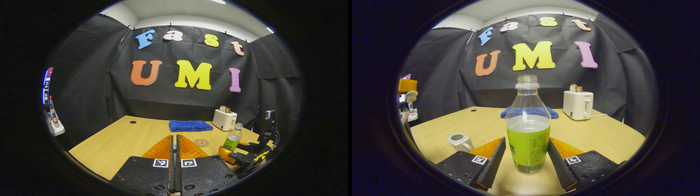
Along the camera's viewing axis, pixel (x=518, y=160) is 4.3 inches out.
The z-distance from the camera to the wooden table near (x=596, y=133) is 9.4 inches.
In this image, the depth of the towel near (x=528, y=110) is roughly 4.4 inches.
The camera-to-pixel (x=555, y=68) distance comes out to 24.8 inches.
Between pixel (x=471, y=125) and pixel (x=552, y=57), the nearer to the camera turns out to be pixel (x=471, y=125).
